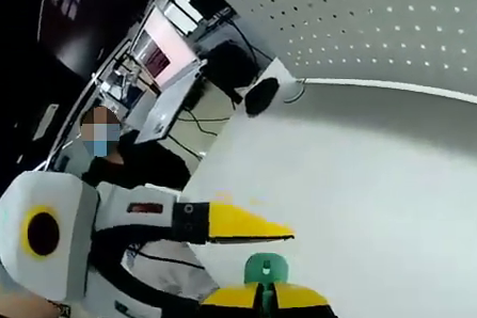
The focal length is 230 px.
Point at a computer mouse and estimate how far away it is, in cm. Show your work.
Position in the image: (260, 96)
Edges: (246, 110), (277, 80)
Size in pixels = √((277 − 246)² + (110 − 80)²) = 43 px
Actual size ≈ 9.4 cm
Depth = focal length × actual size ÷ size in pixels = 230 × 9.4 ÷ 43 = 50.3 cm
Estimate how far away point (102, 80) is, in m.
4.081
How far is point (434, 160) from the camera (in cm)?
19.4
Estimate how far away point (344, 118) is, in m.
0.308
